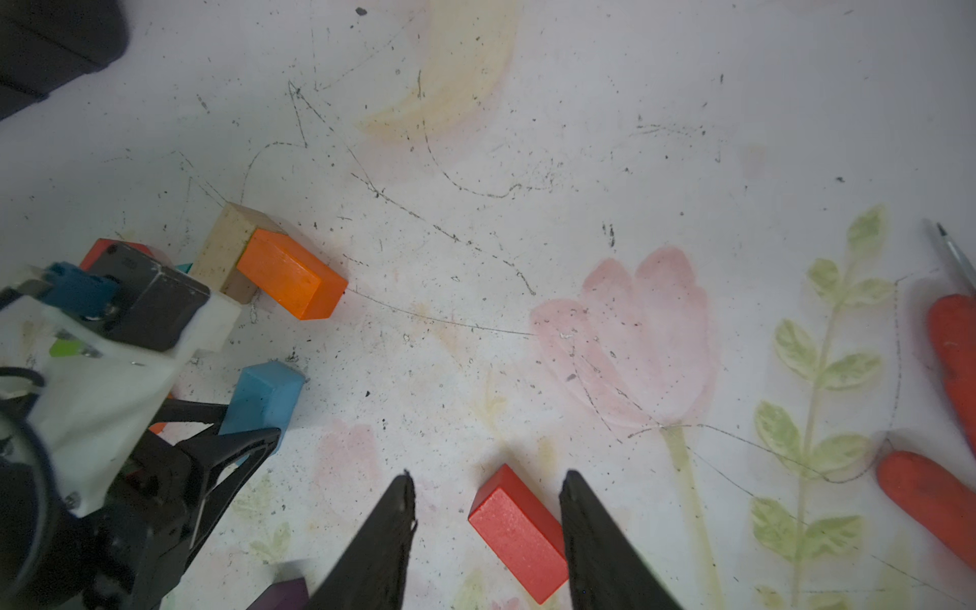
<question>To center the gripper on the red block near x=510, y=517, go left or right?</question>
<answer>From what I can see, right.</answer>
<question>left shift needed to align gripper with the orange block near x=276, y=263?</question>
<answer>Yes</answer>
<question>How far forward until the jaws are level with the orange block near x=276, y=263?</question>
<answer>About 5.7 inches along the axis.</answer>
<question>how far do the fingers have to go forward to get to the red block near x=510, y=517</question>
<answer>2.3 inches in the pointing direction.</answer>
